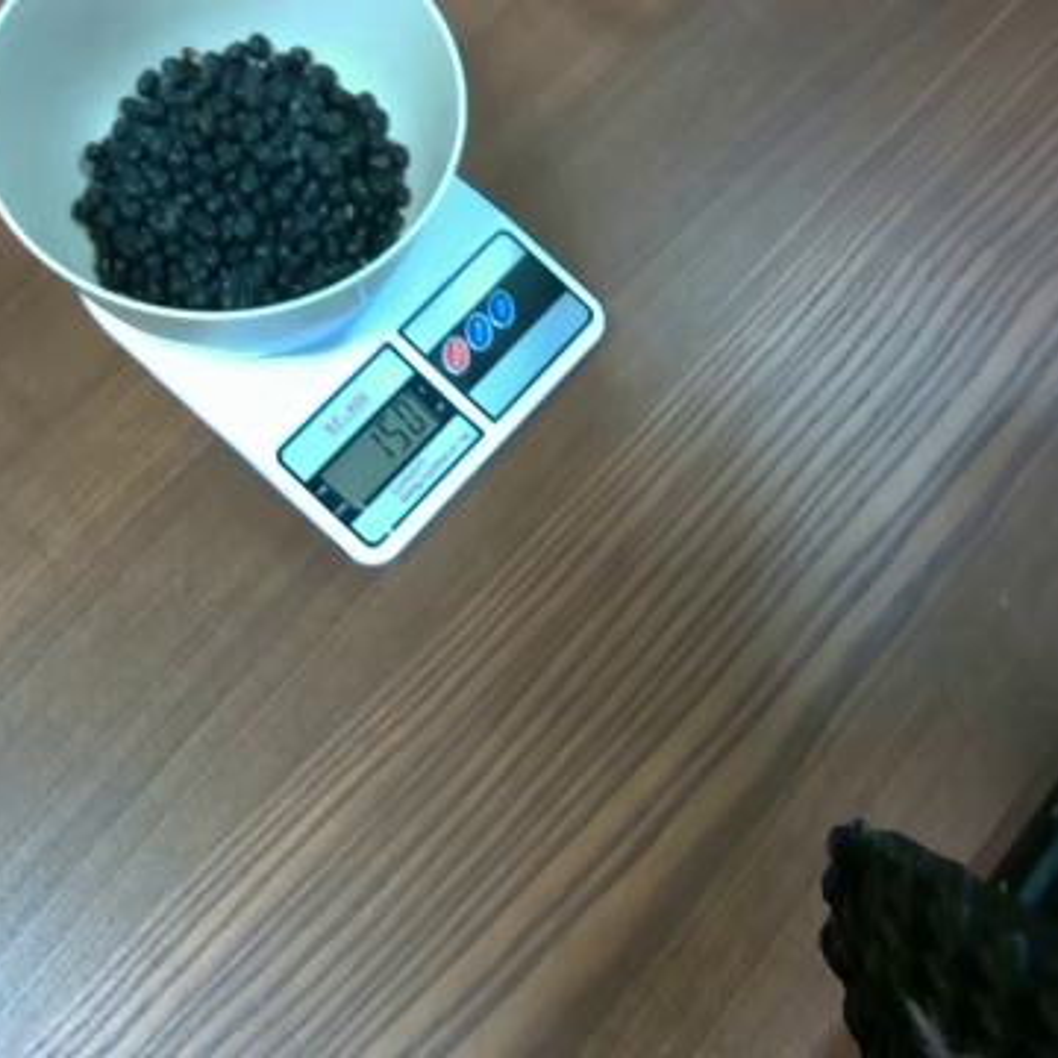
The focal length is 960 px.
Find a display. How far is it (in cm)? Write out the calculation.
Pixel: (377, 454)
Edges: (338, 494), (424, 405)
Size in the image = √((424 - 338)² + (494 - 405)²) = 124 px
True size ≈ 5.0 cm
Depth = focal length × true size / size in the image = 960 × 5.0 / 124 = 38.7 cm
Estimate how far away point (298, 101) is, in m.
0.372
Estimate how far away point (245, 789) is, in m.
0.368
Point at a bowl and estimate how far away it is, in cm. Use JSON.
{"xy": [69, 48], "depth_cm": 34.9}
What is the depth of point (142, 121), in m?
0.373
